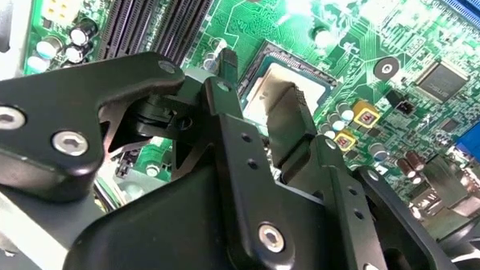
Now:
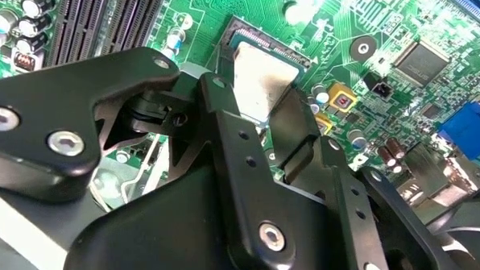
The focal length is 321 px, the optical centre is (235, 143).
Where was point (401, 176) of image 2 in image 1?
[419, 186]
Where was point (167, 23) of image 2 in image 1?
[203, 47]
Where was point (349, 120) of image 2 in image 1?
[371, 134]
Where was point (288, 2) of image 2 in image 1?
[318, 27]
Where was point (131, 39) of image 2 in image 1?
hidden
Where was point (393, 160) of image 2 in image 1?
[413, 172]
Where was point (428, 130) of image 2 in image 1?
[446, 142]
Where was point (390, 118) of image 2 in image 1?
[410, 132]
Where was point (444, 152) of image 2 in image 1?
[461, 163]
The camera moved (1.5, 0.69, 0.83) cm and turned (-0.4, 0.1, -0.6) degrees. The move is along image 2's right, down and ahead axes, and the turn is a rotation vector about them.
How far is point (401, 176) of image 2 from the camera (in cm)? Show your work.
In image 1: (419, 186)
Lens distortion: small
With the camera's turn undone = (419, 186) rotated by (0.4, -0.1, 0.6) degrees = (418, 186)
Parallax in x = 418 − 401 = 17 px
Pixels from centre = 418 − 235 = 183 px
Depth = (focal length × move right − pixels from centre × move ahead) / parallax = (321 × 1.5 − 183 × 0.83) / 17 = (481.5 − 151.89) / 17 = 329.61 / 17 = 19.4 cm
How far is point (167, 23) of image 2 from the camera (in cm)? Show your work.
In image 1: (203, 47)
Lens distortion: small
With the camera's turn undone = (203, 47) rotated by (0.4, -0.1, 0.6) degrees = (203, 44)
Parallax in x = 203 − 167 = 36 px
Pixels from centre = 203 − 235 = -32 px
Depth = (focal length × move right − pixels from centre × move ahead) / parallax = (321 × 1.5 − (-32) × 0.83) / 36 = (481.5 − (-26.56)) / 36 = 508.06 / 36 = 14.1 cm
